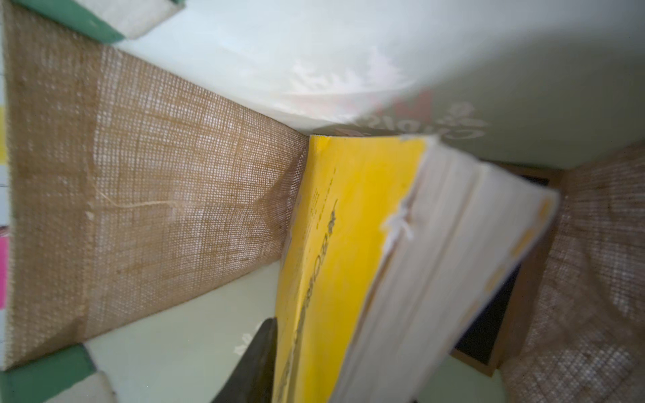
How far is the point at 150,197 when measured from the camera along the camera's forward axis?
0.14 metres

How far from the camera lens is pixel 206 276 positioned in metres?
0.20

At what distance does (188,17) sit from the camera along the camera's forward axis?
0.257 feet

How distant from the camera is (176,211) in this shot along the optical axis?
160mm

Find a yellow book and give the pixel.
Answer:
(335, 244)

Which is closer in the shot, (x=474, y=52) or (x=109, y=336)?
(x=474, y=52)

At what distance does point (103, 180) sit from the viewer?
0.12 metres

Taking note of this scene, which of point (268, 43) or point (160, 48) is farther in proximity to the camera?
point (160, 48)

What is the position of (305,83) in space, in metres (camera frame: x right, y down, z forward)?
(-0.004, -0.052, 0.106)

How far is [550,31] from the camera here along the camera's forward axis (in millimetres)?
51

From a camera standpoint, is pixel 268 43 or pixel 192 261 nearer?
pixel 268 43

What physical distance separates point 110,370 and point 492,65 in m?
0.22

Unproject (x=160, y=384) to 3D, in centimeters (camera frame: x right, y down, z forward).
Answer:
(-8.7, 9.7, 12.8)

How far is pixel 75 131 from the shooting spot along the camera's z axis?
112mm

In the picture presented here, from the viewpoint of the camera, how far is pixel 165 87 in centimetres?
14.2

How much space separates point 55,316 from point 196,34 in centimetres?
15.7

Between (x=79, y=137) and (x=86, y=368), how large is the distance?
0.12 metres

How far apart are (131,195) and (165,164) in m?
0.03
